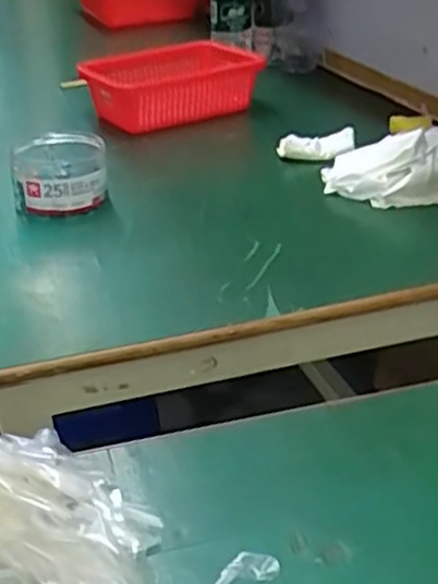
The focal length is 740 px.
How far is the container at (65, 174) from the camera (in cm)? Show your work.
Edges: (11, 174), (107, 174)
Actual size ≈ 9.8 cm
Apparent size = 107 - 11 = 96 px
Distance from the camera = focal length * actual size / apparent size = 740 * 9.8 / 96 = 75.5 cm
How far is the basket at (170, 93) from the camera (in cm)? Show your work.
Edges: (90, 97), (265, 66)
Actual size ≈ 24.0 cm
Apparent size = sqrt((265 - 90)^2 + (97 - 66)^2) = 178 px
Distance from the camera = focal length * actual size / apparent size = 740 * 24.0 / 178 = 99.8 cm
